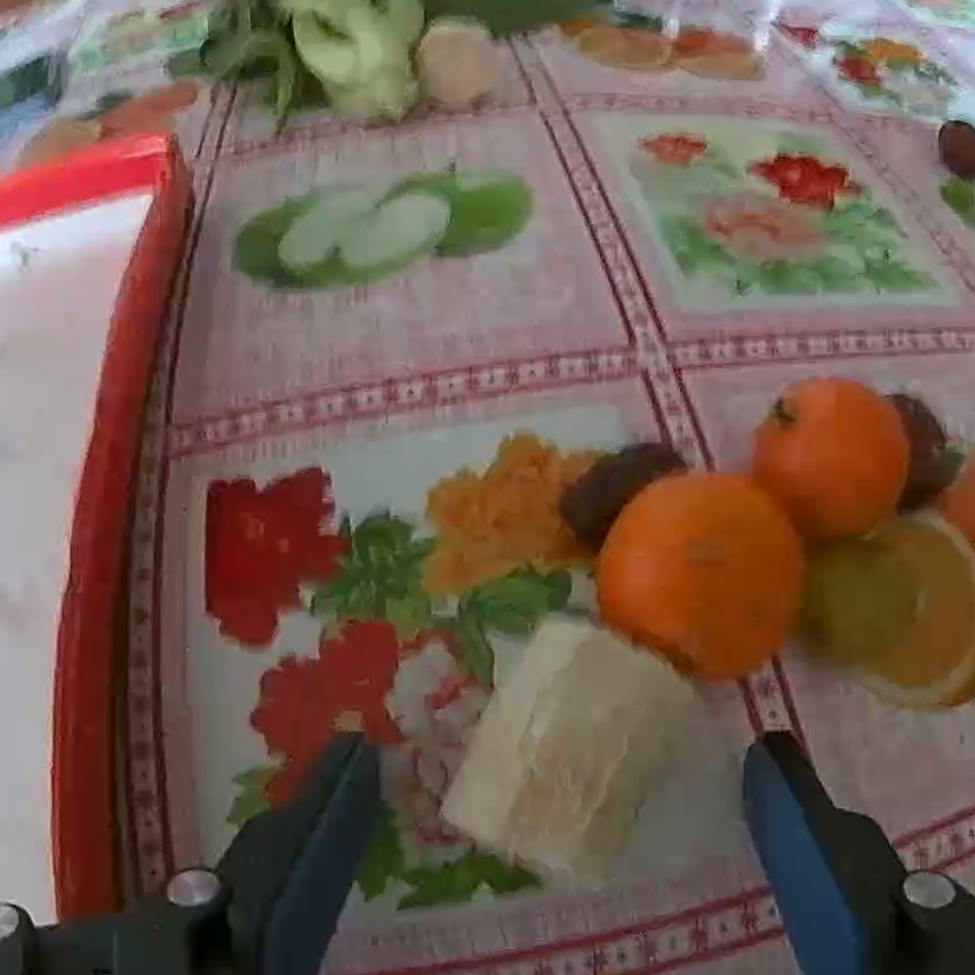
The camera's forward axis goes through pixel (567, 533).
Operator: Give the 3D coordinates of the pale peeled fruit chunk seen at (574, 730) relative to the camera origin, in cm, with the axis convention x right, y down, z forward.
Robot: [0.2, 2.6, 10.5]
